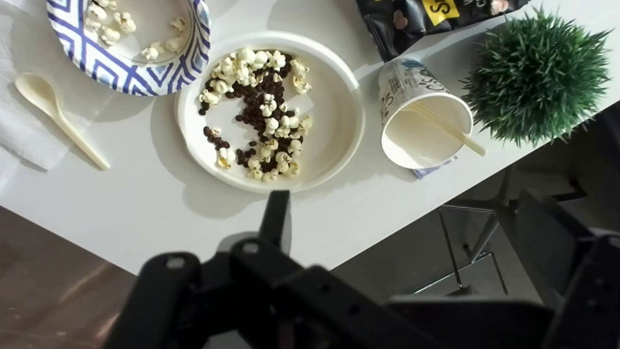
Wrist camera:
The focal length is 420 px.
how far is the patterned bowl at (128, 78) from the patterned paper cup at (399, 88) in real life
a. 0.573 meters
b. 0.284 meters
b
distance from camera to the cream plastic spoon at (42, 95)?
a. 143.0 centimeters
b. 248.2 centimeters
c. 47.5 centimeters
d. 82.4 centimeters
c
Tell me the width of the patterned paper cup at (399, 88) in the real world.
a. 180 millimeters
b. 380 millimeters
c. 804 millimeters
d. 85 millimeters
d
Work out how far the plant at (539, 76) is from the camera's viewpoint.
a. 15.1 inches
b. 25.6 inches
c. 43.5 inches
a
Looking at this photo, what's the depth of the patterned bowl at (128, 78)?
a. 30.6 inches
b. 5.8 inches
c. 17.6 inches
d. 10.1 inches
c
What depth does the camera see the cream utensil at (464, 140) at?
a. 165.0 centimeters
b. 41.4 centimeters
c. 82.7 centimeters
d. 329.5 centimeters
b
